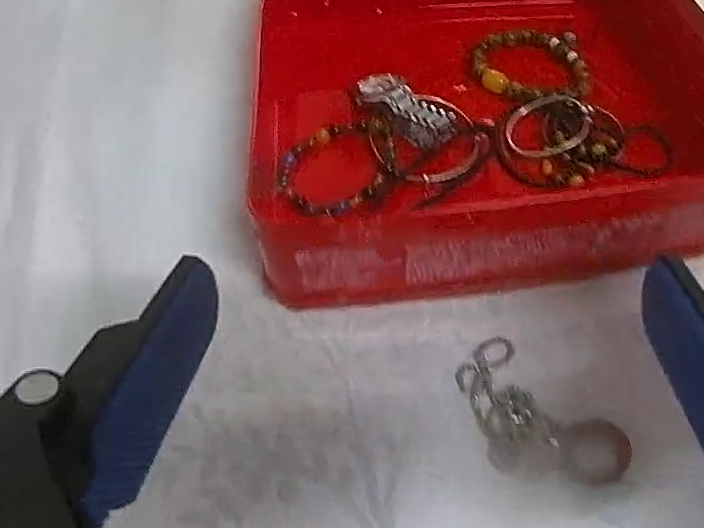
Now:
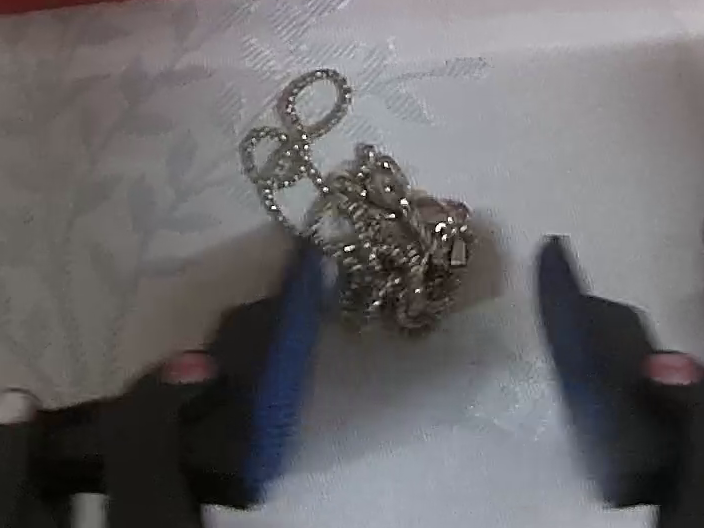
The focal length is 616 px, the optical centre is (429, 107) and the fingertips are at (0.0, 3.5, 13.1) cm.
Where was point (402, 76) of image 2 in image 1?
[540, 336]
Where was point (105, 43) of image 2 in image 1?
[375, 326]
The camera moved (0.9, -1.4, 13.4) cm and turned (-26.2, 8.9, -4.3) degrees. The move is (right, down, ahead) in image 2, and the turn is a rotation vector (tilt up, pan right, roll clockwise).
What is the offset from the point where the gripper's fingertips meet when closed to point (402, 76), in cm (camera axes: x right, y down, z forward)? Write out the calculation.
In image 1: (540, 336)
Lens distortion: too large to triangulate
Depth: about 14.6 cm
Right of the camera = (x - centre x) * depth / focal length = (402 - 429) * 14.6 / 616 = -0.6 cm
Down from the camera = (y - centre y) * depth / focal length = (76 - 107) * 14.6 / 616 = -0.7 cm
Offset = (right, down, depth) - fingertips = (-0.6, -0.7, 14.6) - (0.0, 3.5, 13.1) = (-0.6, -4.2, 1.5) cm
If I closed now, would that point be between the fingertips? no
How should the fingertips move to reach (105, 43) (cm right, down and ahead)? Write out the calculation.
In image 1: (375, 326)
Lens distortion: too large to triangulate
Depth: about 13.2 cm
Right of the camera: about -7.7 cm
Down from the camera: about -1.5 cm
Offset = (right, down, depth) - fingertips = (-7.7, -1.5, 13.2) - (0.0, 3.5, 13.1) = (-7.7, -5.0, 0.1) cm
If I closed now, would that point be between the fingertips? no
